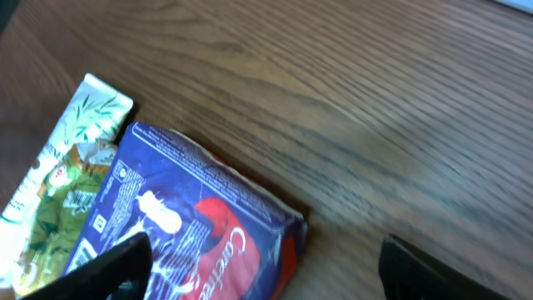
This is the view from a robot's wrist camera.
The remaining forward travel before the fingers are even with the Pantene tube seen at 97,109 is 14.8 centimeters.
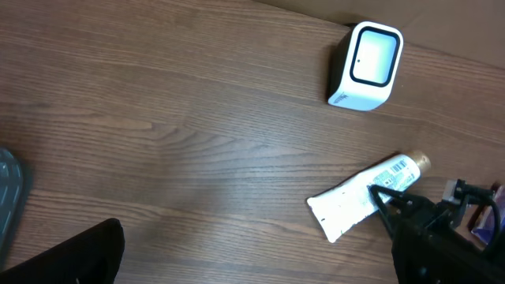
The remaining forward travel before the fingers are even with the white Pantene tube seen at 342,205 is 27.1 centimeters.
